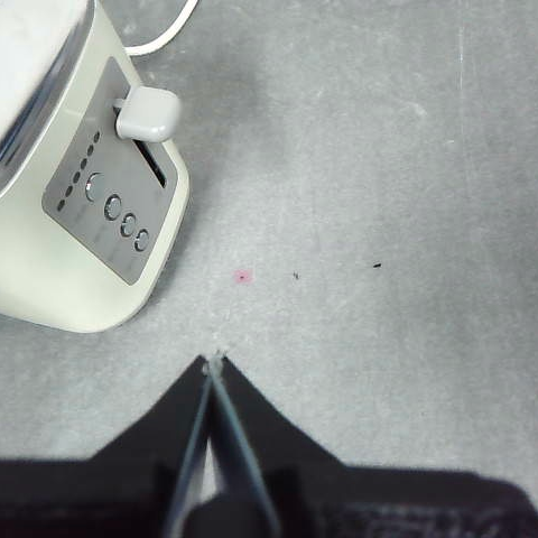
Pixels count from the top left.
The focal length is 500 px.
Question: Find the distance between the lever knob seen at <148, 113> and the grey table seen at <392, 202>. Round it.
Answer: 0.18 m

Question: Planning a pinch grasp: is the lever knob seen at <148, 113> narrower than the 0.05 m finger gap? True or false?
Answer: True

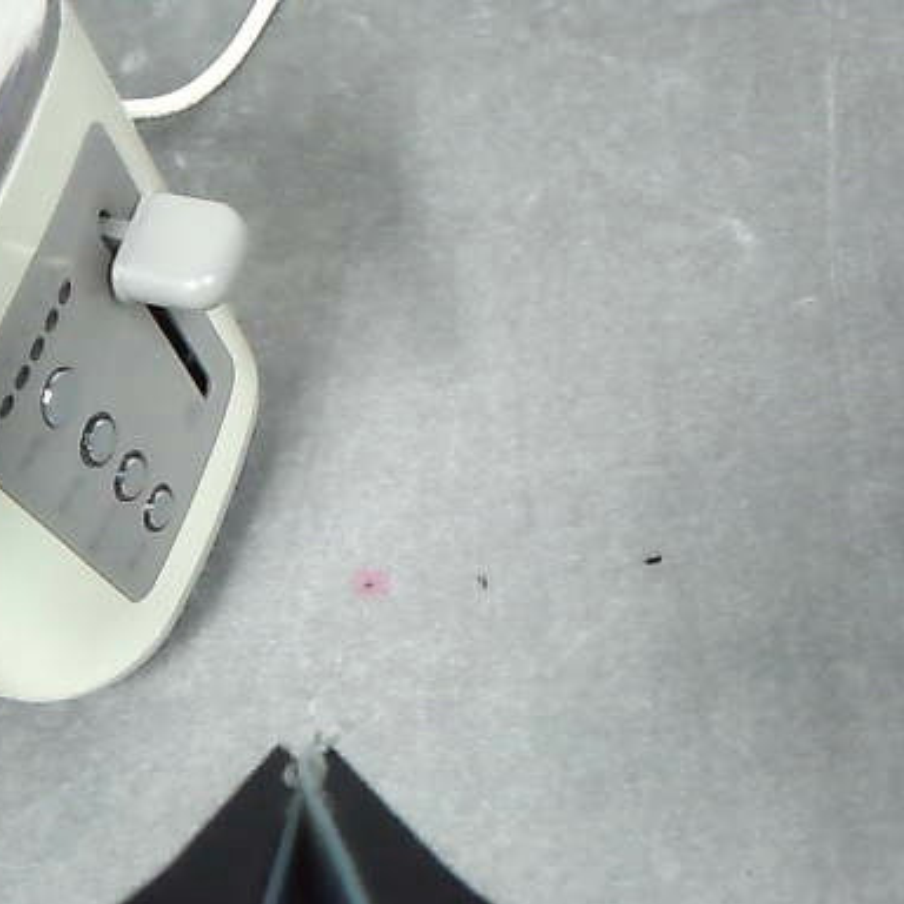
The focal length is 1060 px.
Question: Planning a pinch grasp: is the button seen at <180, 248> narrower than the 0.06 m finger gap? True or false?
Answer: True

